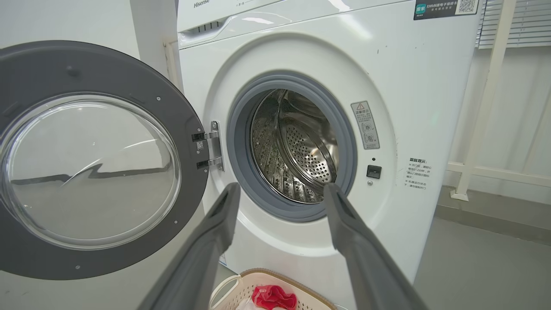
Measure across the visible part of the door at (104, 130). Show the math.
Real size ≈ 46.1 cm
Opposite edges: (104, 47), (104, 274)
Size in pixels = 274 - 47 = 227 px
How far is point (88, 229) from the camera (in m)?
0.418
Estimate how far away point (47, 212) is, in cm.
36.7
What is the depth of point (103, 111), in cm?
38.9
